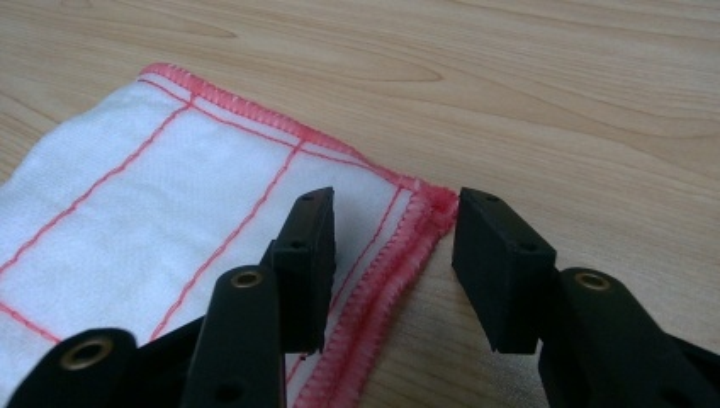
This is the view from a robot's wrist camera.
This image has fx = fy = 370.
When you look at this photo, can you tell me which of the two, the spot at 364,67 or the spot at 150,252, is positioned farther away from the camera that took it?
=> The spot at 364,67
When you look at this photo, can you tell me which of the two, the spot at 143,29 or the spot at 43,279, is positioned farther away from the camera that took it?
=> The spot at 143,29
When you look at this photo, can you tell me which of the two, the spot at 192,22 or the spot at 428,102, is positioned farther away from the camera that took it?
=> The spot at 192,22
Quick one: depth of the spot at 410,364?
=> 9.7 cm
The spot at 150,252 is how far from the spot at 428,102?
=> 10.9 cm
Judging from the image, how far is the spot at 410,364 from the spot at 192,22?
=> 18.1 cm
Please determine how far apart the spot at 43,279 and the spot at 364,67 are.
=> 13.4 cm
